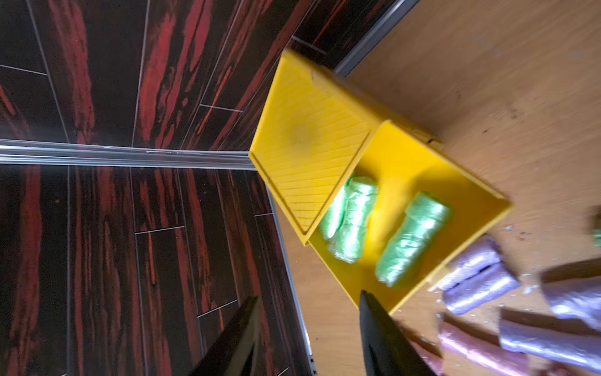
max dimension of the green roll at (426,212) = 11 cm
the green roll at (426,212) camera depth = 22 cm
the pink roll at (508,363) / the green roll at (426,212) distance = 27 cm
